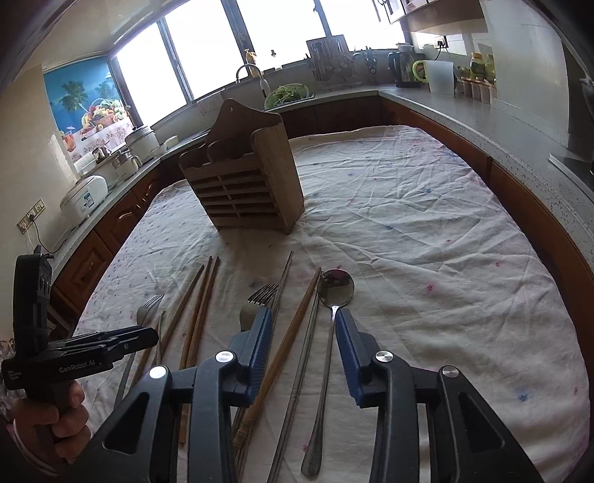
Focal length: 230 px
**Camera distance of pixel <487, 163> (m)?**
Approximately 0.305 m.

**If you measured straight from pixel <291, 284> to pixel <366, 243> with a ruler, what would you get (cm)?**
Around 9.6 cm.

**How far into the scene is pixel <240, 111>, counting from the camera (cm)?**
Roughly 25.8 cm from the viewpoint.

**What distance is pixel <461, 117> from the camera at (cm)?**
I'd estimate 38.2 cm.

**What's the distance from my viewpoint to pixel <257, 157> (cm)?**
I'd estimate 23.1 cm.

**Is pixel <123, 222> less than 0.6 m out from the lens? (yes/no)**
No

